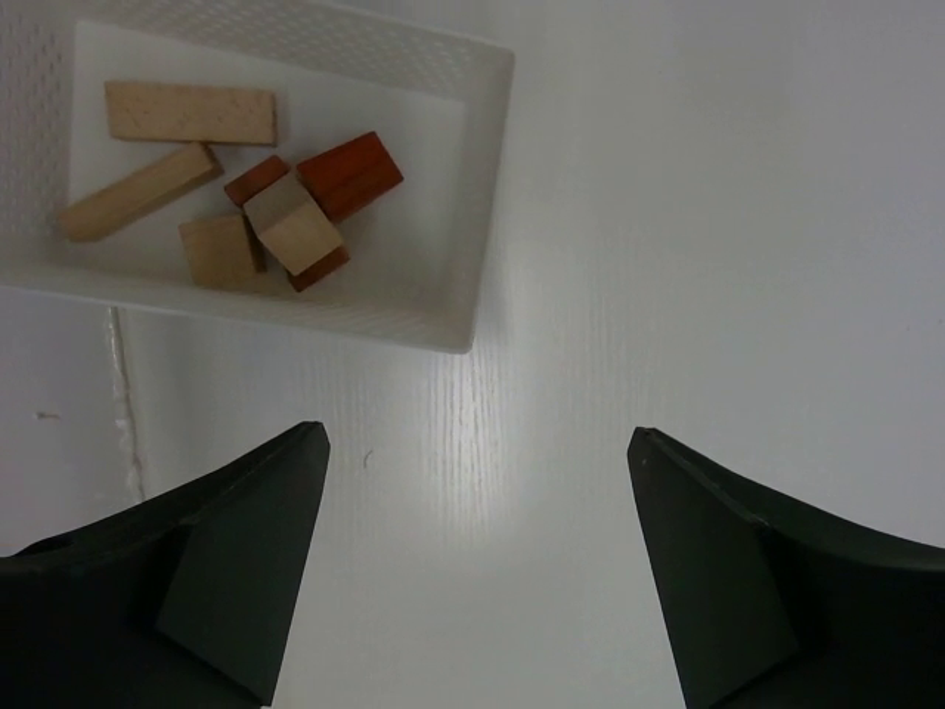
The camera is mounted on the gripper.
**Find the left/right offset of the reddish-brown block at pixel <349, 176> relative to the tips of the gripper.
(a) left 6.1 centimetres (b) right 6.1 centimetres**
(a) left 6.1 centimetres

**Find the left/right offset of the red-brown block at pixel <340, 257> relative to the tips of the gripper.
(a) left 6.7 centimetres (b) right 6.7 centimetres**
(a) left 6.7 centimetres

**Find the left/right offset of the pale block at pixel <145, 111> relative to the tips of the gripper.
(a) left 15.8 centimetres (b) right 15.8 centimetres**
(a) left 15.8 centimetres

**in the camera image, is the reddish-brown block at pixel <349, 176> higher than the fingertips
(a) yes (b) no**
(a) yes

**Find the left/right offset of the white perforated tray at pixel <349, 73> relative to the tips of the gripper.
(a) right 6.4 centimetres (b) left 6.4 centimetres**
(b) left 6.4 centimetres

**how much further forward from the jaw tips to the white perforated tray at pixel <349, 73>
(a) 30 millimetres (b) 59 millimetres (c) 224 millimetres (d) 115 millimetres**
(c) 224 millimetres

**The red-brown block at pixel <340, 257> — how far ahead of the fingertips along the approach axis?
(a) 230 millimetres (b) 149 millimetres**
(b) 149 millimetres

